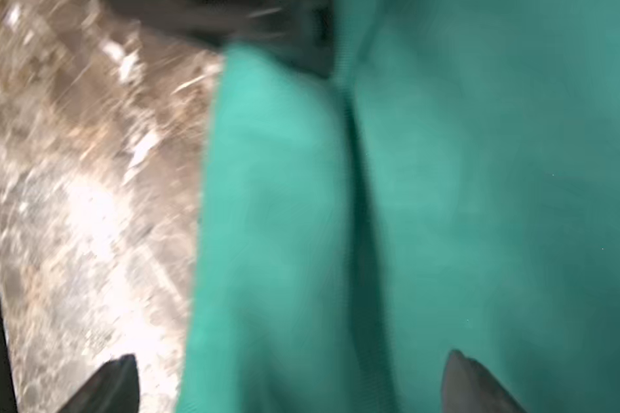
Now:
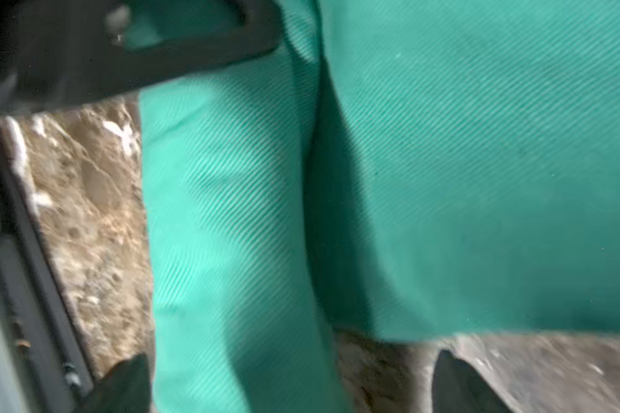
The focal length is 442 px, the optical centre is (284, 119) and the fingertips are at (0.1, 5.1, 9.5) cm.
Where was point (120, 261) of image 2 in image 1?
[74, 176]
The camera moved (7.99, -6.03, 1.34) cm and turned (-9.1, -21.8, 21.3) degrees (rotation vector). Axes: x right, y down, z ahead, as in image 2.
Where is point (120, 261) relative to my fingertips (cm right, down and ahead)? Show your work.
Same point in image 1: (74, 176)
Lens distortion: small
Corrected for the turn = (74, 176) rotated by (9.1, 21.8, -21.3) degrees = (273, 140)
Disparity in x = 273 - 120 = 153 px
Pixels from centre = 273 - 284 = -11 px
Depth = (focal length × move right - pixels from centre × move ahead) / disparity = (442 × 7.99 - (-11) × 1.34) / 153 = (3531.58 - (-14.74)) / 153 = 3546.32 / 153 = 23.2 cm
Right of the camera ≈ -8.5 cm
Down from the camera ≈ 6.9 cm
From the fingertips = (right, down, depth) - fingertips = (-8.5, 6.9, 23.2) - (0.1, 5.1, 9.5) = (-8.6, 1.8, 13.7) cm
If I closed now, would that point be between the fingertips? no
